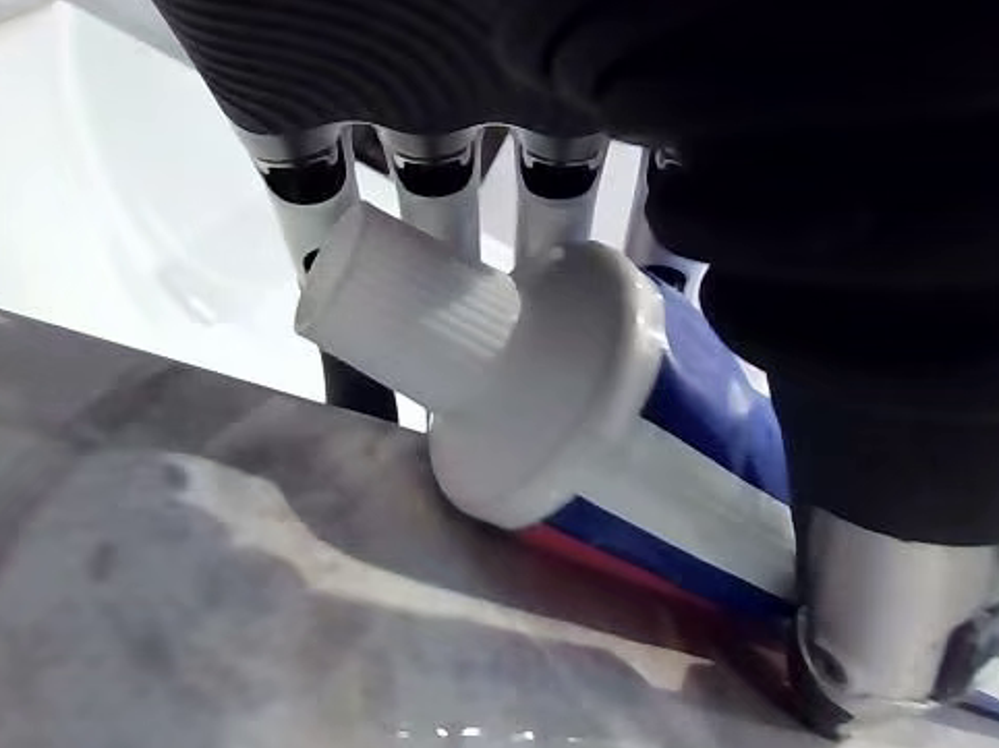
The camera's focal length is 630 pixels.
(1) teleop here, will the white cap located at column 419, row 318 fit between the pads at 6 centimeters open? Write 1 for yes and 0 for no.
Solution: 1
